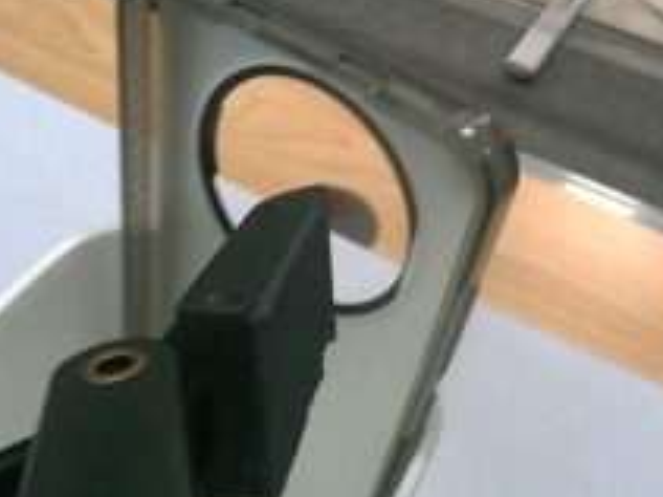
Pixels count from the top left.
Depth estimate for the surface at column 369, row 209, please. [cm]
about 33.4 cm
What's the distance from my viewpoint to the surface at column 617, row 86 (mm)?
about 1388 mm
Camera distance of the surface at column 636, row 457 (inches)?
about 9.3 in
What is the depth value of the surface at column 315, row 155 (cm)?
about 35.5 cm
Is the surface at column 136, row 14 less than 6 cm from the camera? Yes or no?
no
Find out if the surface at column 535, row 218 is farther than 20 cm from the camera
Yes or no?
yes
